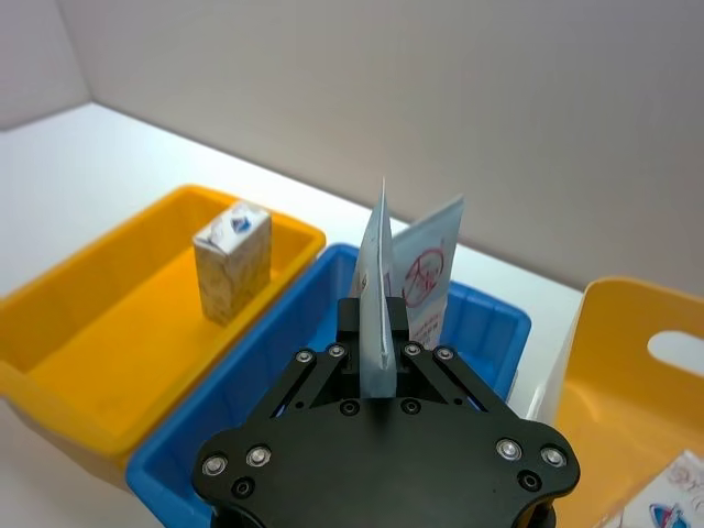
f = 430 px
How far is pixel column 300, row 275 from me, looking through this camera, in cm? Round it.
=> Maybe 37 cm.
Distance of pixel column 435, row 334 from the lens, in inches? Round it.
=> Maybe 11 in.
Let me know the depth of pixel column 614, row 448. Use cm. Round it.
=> Depth: 32 cm.
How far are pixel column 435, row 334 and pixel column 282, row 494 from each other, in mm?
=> It's about 194 mm.
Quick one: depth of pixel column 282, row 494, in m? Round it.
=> Roughly 0.11 m from the viewpoint.
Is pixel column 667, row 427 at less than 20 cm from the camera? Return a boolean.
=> false
